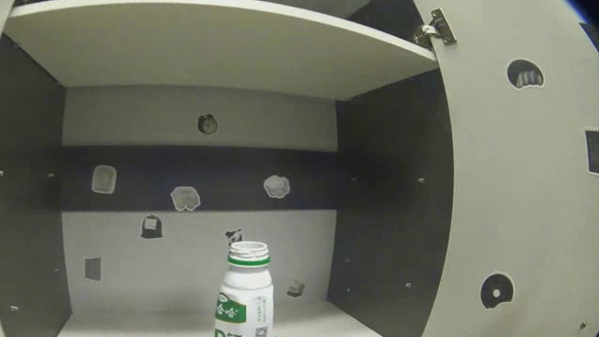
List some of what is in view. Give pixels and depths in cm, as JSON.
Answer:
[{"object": "white bottle", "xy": [243, 322], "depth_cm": 22.4}]

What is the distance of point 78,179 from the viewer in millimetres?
372

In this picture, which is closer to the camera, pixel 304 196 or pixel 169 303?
pixel 169 303

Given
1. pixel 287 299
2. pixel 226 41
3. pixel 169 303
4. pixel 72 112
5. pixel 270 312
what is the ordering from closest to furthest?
pixel 270 312 → pixel 226 41 → pixel 72 112 → pixel 169 303 → pixel 287 299

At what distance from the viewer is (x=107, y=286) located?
0.382 m

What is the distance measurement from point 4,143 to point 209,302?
43.7 centimetres

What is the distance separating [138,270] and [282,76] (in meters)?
0.423

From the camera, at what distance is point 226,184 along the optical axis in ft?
1.600

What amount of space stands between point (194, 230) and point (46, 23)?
0.404 meters

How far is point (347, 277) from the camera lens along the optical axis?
528mm

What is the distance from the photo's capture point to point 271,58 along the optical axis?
378 mm

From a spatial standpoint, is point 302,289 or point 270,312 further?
point 302,289

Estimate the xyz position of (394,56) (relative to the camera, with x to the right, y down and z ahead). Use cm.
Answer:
(13.4, -16.2, 35.7)

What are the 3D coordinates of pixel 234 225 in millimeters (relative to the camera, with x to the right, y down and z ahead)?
(-109, 109, 491)

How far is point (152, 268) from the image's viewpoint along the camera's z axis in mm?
421

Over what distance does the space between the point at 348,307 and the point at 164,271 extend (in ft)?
1.122

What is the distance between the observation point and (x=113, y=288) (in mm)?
386

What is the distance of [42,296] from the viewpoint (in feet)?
0.786
